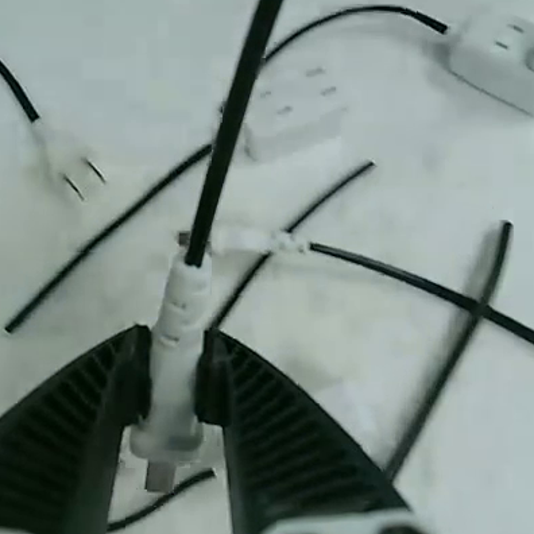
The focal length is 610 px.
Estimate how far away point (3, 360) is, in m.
0.264
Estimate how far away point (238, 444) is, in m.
0.102
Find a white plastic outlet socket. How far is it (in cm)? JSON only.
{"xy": [488, 51], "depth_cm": 28.8}
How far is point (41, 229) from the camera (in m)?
0.292
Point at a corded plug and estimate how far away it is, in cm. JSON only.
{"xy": [72, 169], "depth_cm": 30.3}
